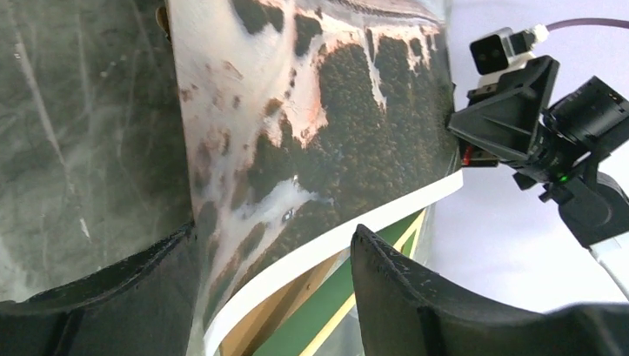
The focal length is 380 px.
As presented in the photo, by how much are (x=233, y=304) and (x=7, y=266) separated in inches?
3.89

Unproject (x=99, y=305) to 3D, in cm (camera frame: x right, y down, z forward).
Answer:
(-3.9, 2.3, 6.6)

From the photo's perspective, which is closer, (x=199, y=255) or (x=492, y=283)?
(x=199, y=255)

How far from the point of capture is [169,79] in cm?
20.4

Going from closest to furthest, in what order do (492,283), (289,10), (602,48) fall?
1. (289,10)
2. (602,48)
3. (492,283)

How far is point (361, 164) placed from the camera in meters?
0.241

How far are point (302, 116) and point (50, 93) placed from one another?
0.116 metres

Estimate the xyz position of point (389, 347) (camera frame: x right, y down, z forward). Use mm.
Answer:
(18, 41, 90)

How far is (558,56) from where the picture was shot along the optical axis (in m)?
0.593

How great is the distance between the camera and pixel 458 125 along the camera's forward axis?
0.334m

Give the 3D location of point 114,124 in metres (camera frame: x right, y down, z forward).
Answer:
(-0.099, -0.027, 0.180)

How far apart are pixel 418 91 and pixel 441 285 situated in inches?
9.79

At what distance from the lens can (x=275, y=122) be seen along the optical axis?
182 millimetres

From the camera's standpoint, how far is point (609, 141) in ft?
1.292

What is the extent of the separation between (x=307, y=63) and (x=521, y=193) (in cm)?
62.3

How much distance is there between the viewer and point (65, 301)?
0.221ft

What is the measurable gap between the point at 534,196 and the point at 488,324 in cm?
73.6

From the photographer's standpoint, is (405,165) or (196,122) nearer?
(196,122)

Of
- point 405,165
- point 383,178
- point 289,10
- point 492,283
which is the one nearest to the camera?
point 289,10

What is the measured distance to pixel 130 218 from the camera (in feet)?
0.648

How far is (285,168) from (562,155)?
0.364 meters

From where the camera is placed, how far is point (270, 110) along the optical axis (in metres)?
0.179
